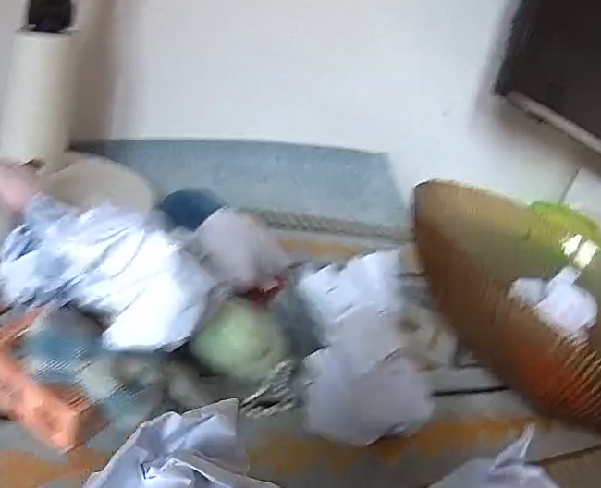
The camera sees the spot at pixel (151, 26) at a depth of 43.2cm.
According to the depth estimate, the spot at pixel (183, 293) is 19.4cm from the camera.
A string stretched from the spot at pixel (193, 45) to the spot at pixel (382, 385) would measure 34.1cm.
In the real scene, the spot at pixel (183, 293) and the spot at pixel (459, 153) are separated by 51.1cm, point to point.
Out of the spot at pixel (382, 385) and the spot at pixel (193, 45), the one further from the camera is the spot at pixel (193, 45).
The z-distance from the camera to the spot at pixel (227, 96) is 49.0cm.
